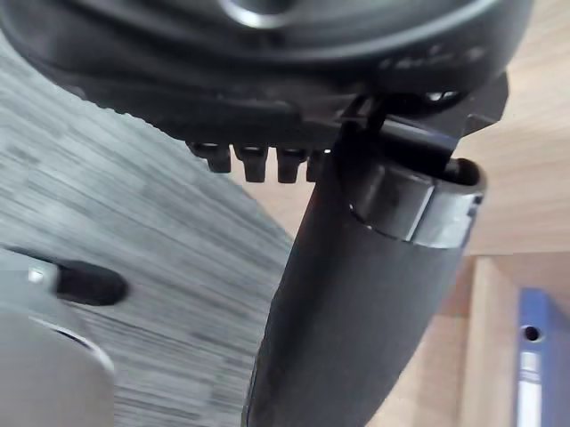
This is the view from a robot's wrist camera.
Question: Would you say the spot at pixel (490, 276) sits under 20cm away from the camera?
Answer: No

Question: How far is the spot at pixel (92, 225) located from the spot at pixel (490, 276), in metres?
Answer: 0.695

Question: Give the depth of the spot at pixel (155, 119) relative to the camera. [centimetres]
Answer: 6.0

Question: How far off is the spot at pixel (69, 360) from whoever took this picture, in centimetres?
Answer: 14.0

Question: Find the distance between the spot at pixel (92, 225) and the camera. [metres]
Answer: 0.505

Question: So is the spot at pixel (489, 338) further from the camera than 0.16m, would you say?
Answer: Yes

